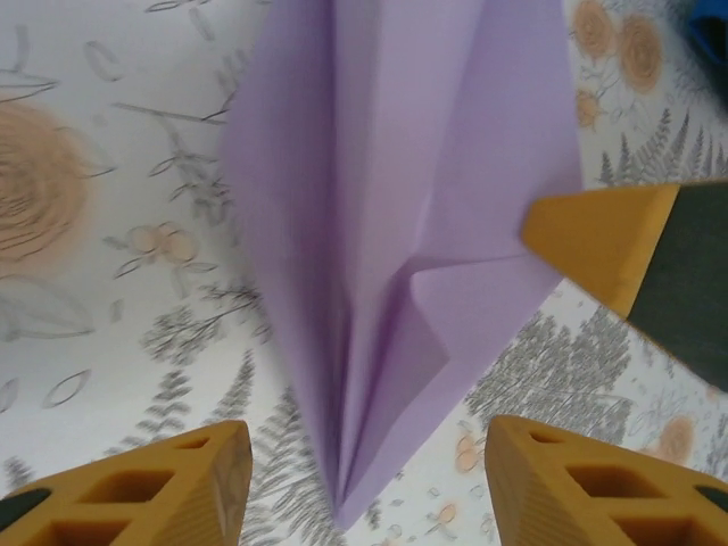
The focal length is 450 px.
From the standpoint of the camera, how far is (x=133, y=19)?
0.125 m

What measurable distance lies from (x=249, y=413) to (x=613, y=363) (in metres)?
0.201

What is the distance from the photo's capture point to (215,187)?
0.457ft

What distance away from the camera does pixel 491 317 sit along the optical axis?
14.5 centimetres

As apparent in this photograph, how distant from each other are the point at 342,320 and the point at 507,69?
3.62 inches

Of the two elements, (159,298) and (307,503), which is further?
(307,503)

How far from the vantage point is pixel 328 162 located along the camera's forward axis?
5.63 inches

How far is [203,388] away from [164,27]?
0.109 metres

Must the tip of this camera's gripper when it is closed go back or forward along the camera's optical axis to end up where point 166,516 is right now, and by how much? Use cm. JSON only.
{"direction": "back", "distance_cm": 3.6}

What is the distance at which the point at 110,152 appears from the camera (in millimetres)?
125

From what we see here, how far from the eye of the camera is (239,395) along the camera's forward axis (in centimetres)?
14.7

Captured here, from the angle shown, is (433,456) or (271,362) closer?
(271,362)

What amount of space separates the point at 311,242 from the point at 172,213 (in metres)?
0.043

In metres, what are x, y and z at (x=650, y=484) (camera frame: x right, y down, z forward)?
(0.042, 0.031, 0.064)

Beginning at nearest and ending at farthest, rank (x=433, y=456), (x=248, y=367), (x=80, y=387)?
(x=80, y=387) → (x=248, y=367) → (x=433, y=456)

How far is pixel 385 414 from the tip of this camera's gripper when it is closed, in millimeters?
57

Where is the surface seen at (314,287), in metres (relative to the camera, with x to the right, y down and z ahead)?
(-0.015, 0.005, 0.146)

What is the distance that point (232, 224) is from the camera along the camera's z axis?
0.142 meters

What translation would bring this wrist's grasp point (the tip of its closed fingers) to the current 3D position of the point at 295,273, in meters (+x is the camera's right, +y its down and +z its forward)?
(-0.023, -0.035, 0.051)

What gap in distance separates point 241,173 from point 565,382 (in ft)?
0.615

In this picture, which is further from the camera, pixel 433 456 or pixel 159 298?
pixel 433 456

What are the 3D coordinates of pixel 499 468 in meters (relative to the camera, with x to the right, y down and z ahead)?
(0.027, 0.037, 0.085)

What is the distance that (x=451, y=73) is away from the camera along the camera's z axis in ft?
0.425

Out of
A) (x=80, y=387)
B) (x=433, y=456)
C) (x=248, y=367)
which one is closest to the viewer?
(x=80, y=387)

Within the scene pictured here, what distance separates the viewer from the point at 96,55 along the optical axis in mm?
122

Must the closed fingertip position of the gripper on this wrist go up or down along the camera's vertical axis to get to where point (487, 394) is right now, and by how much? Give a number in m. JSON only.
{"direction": "down", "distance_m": 0.019}
